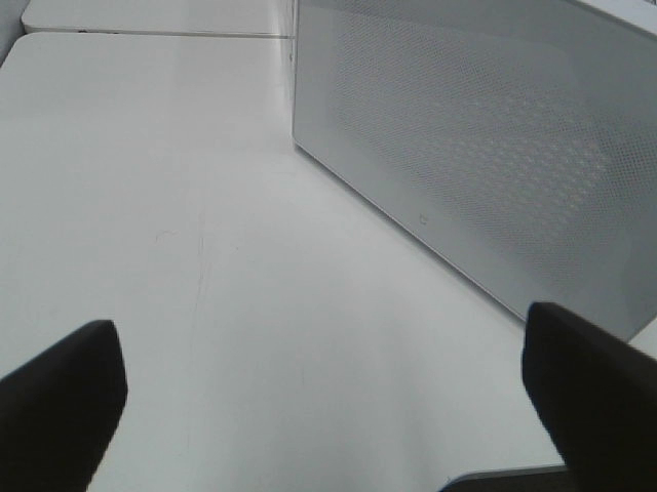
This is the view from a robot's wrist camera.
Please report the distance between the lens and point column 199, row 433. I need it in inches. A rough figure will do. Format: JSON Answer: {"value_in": 14}
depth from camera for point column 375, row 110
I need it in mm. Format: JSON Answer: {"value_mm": 429}
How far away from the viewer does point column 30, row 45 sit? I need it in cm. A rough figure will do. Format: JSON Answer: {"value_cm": 65}
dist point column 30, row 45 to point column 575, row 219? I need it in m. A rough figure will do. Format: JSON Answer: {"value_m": 0.67}
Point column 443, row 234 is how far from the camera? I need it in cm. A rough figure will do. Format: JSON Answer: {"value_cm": 45}
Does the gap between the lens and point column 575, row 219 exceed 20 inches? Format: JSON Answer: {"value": false}
